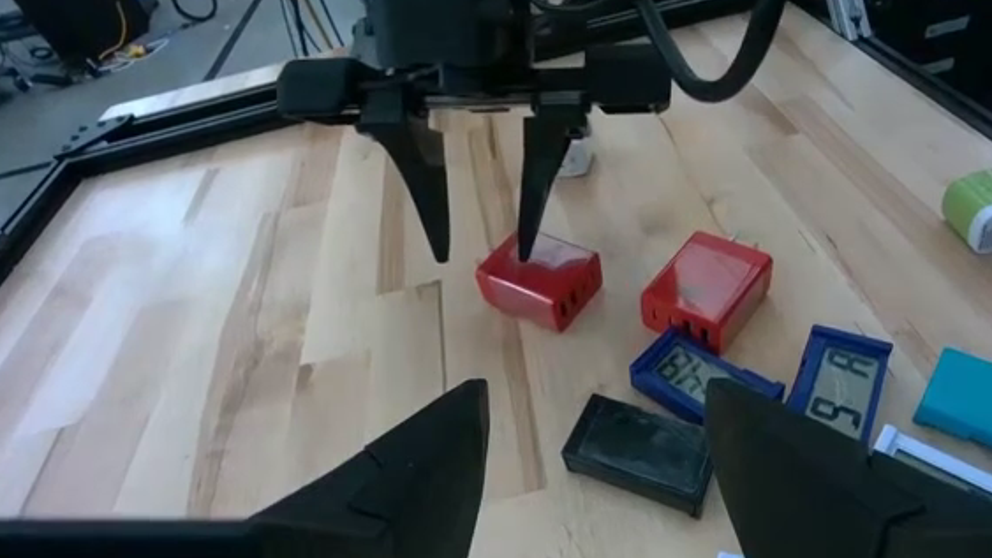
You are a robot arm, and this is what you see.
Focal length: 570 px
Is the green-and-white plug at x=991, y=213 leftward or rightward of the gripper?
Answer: right
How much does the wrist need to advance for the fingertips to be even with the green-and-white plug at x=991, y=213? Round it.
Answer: about 19 centimeters
